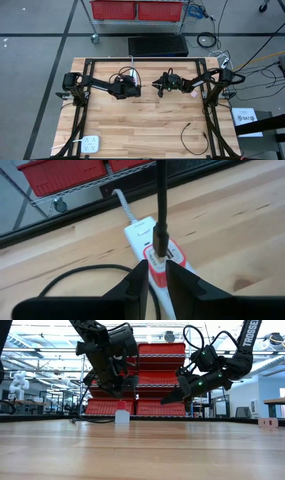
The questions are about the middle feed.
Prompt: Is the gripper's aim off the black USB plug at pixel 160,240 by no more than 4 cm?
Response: yes

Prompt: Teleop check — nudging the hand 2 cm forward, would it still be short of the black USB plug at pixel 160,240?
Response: no

